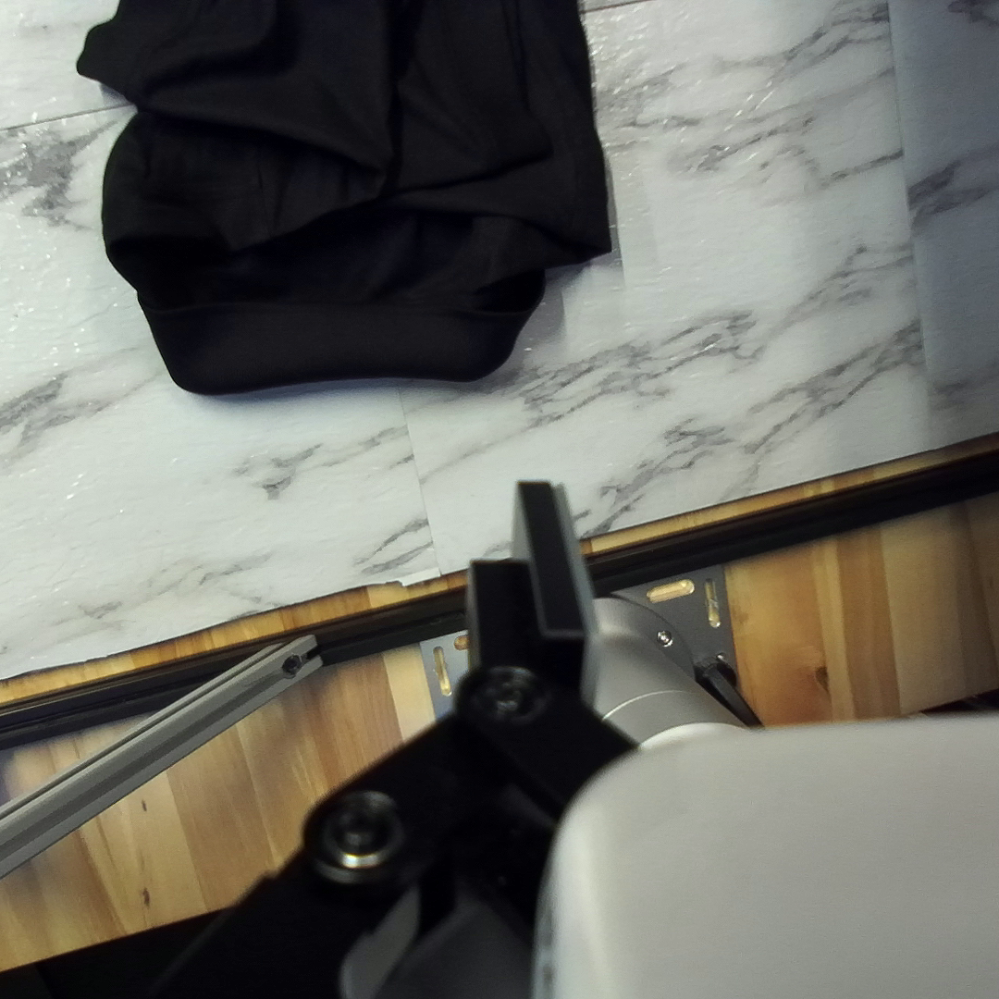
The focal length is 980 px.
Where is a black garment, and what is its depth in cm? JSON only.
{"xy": [355, 167], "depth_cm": 48.0}
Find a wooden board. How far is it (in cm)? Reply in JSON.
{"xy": [905, 615], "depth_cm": 61.2}
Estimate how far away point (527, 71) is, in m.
0.496
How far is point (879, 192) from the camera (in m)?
0.552
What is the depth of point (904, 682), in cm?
62.1
